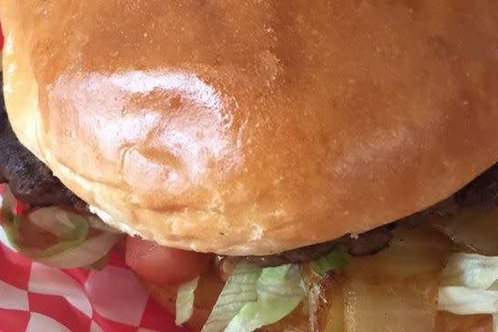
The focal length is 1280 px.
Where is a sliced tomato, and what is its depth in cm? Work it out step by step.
Location: (164, 262)
Edge pixels: (125, 254), (207, 270)
Span in the image = sqrt((207 - 125)^2 + (270 - 254)^2) = 84 px
Actual span: about 1.7 cm
Distance from the camera = focal length * actual span / span in the image = 1280 * 1.7 / 84 = 25.9 cm
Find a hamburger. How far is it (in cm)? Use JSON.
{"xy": [320, 89], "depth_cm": 21.0}
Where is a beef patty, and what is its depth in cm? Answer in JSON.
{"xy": [479, 191], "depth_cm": 23.1}
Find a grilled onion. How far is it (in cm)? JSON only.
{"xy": [397, 328], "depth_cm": 24.4}
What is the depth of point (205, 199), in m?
0.21
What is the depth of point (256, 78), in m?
0.21
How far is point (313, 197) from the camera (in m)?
0.21
